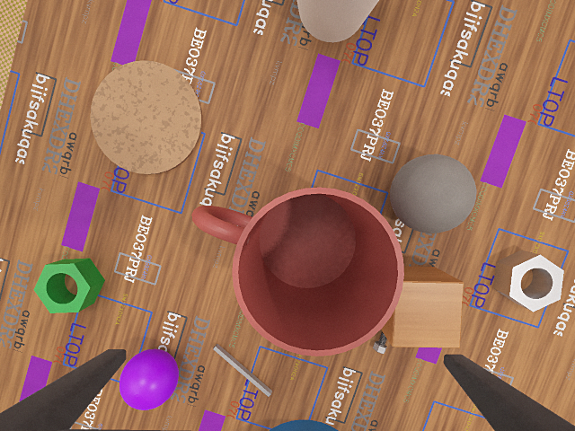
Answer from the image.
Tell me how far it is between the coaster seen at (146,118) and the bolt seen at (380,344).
around 26.2 cm
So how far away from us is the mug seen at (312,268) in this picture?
around 26.3 cm
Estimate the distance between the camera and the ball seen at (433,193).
around 20.6 cm
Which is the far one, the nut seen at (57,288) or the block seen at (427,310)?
the nut
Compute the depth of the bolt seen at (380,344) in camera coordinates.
around 26.4 cm
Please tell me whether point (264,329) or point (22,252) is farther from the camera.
point (22,252)
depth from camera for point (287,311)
around 20.4 cm
